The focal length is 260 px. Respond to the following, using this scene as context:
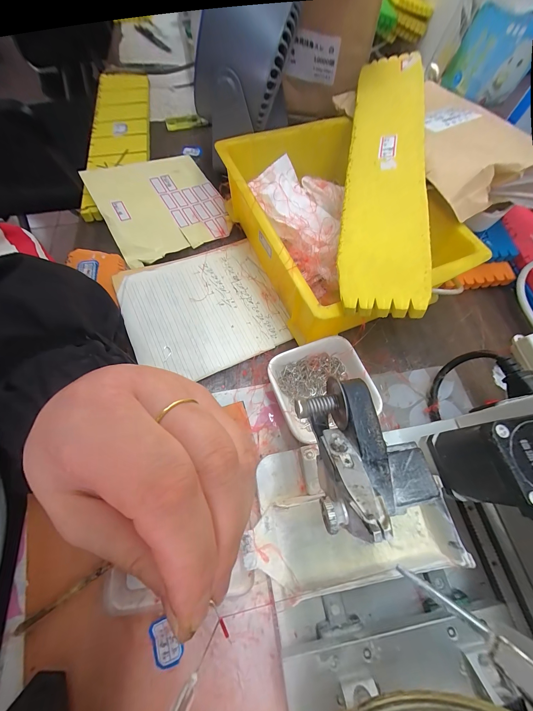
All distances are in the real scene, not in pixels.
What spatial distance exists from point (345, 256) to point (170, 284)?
7.38 inches

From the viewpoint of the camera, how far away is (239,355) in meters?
0.263

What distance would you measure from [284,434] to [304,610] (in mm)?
117

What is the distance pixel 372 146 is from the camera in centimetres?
25.5

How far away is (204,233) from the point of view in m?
0.328

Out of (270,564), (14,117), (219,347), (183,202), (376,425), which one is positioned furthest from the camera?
(14,117)

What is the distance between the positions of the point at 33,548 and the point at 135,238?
312 mm

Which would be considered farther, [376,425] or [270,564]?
[270,564]

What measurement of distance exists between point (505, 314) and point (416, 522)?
24.9 cm

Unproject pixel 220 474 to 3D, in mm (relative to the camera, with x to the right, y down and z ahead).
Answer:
(-15, 39, 85)

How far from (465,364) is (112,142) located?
541 millimetres

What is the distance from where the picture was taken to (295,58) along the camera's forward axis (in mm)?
375

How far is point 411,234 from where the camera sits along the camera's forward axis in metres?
0.201

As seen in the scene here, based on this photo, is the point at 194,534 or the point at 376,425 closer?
the point at 194,534

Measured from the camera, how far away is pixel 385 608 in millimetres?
174

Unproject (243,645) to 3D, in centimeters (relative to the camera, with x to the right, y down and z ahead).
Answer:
(-1.6, 19.9, 18.0)

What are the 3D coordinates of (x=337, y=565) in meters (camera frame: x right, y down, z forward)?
(0.049, 0.145, 0.181)

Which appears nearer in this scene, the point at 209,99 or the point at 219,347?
the point at 219,347

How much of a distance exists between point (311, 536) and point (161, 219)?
1.226 feet

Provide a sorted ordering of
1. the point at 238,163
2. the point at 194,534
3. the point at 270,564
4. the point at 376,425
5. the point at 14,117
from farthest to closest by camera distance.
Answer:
the point at 14,117 > the point at 238,163 > the point at 270,564 > the point at 376,425 > the point at 194,534

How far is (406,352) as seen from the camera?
0.273 m

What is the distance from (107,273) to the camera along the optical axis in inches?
11.89

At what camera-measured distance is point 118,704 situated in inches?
6.59
